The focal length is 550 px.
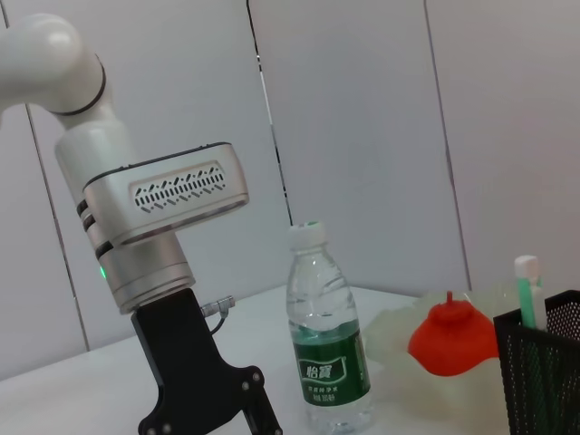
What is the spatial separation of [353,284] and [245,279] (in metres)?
0.207

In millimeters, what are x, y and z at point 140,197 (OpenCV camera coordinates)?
(-93, -13, 329)

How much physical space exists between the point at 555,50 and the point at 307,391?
1.399ft

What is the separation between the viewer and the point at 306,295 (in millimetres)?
454

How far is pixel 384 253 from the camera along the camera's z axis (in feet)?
2.862

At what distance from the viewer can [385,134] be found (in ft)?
2.665

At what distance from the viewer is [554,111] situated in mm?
590

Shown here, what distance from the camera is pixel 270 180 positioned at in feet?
3.467

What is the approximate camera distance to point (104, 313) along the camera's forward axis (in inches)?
35.88

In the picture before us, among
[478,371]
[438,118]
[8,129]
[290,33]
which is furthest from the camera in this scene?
[290,33]

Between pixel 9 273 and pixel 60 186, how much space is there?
0.153m

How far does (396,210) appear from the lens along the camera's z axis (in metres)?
0.827

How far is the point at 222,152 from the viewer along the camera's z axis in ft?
1.146

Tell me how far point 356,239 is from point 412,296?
0.142m

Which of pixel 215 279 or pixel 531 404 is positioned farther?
pixel 215 279

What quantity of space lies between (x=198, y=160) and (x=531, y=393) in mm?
250

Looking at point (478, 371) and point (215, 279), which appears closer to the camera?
point (478, 371)

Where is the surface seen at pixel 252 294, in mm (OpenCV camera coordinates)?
(-82, 141, 1029)

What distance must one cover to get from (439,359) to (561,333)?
128 millimetres

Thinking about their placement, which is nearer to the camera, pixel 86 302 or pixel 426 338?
pixel 426 338

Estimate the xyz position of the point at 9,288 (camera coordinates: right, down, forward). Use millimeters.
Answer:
(-438, 107, 846)

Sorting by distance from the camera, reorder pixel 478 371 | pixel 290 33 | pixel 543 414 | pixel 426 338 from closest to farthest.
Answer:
pixel 543 414
pixel 478 371
pixel 426 338
pixel 290 33

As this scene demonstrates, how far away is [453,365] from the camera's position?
1.574 feet
